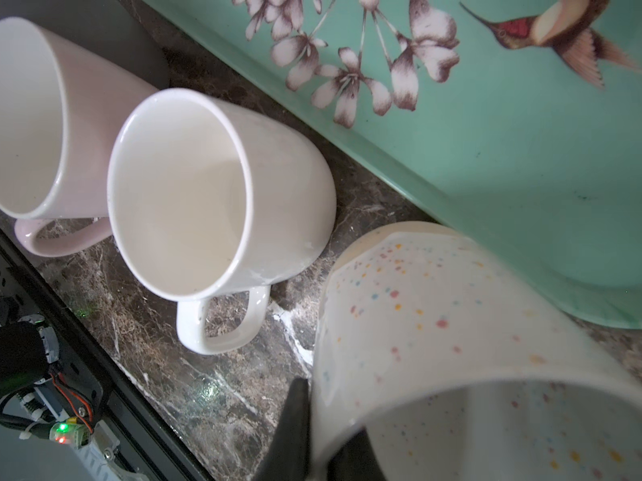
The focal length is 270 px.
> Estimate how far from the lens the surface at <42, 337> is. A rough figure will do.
28 cm
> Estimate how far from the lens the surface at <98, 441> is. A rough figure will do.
28 cm
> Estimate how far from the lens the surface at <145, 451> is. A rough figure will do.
27 cm
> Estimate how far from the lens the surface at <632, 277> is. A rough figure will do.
12 cm
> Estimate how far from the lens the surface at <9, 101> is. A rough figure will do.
14 cm
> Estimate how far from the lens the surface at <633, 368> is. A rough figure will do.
13 cm
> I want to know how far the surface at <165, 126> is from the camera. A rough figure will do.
12 cm
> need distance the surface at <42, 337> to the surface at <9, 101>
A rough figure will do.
25 cm
